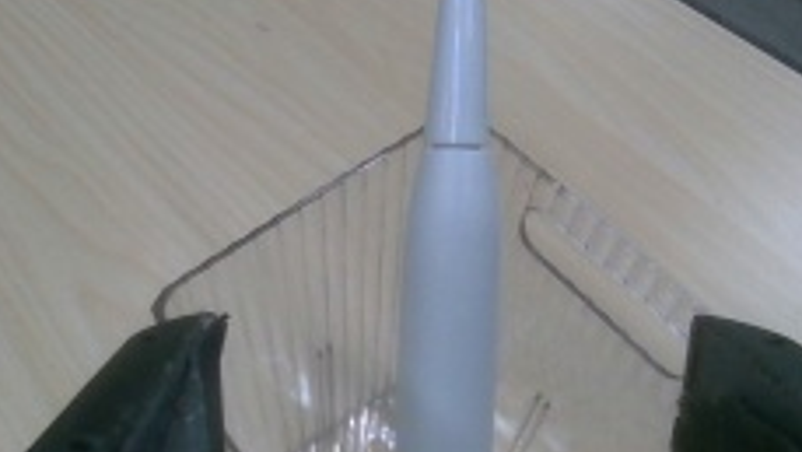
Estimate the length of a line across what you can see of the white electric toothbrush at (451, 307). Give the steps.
Real size ≈ 2.0 cm
Edge pixels: (403, 305), (494, 309)
Size in pixels = √((494 - 403)² + (309 - 305)²) = 91 px
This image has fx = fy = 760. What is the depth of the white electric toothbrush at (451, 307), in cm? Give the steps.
Depth = focal length × real size / size in pixels = 760 × 2.0 / 91 = 16.7 cm
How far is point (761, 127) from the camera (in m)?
0.370
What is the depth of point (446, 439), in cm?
16.7
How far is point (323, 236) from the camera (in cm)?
18.8
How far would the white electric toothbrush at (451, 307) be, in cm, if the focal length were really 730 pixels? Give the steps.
Depth = focal length × real size / size in pixels = 730 × 2.0 / 91 = 16.0 cm
